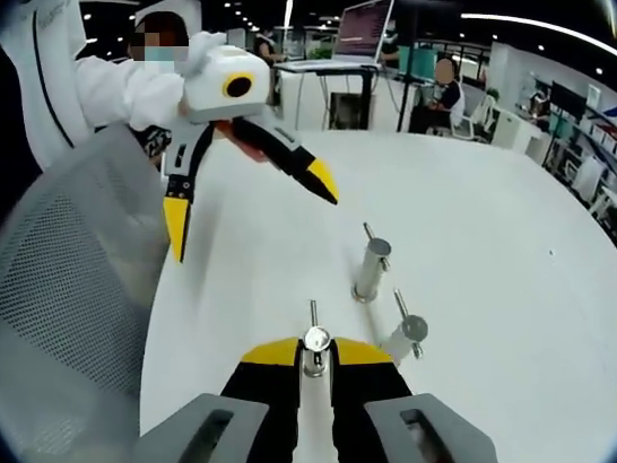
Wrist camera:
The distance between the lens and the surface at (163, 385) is 140mm.
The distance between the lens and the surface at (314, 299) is 215mm.
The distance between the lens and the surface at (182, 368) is 155mm.
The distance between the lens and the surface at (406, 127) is 1940mm.
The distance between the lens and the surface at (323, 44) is 3676mm.
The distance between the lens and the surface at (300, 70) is 510mm.
